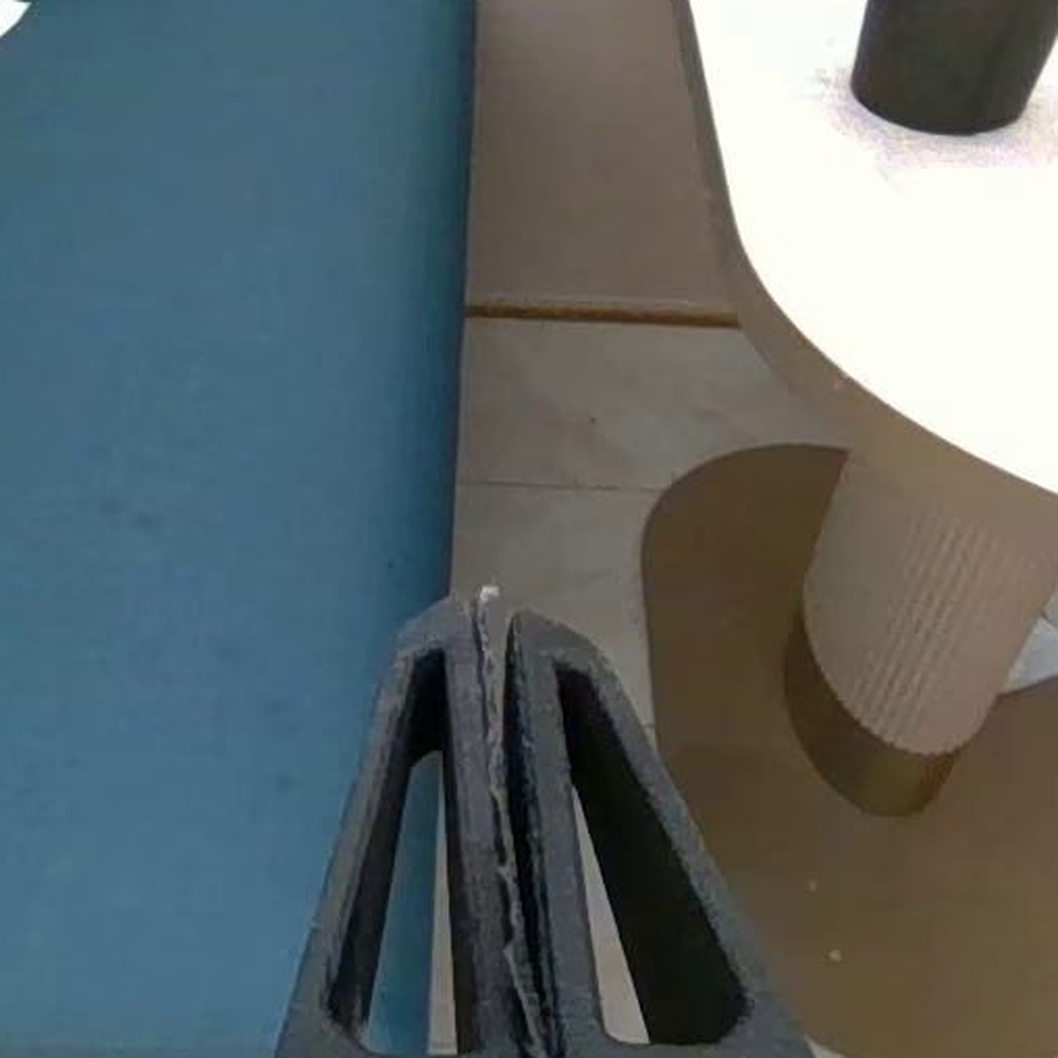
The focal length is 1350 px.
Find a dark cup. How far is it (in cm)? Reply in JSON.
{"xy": [969, 1], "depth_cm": 44.4}
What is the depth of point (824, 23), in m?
0.524
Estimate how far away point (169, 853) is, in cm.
65.0
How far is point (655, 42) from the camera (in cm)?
142.9
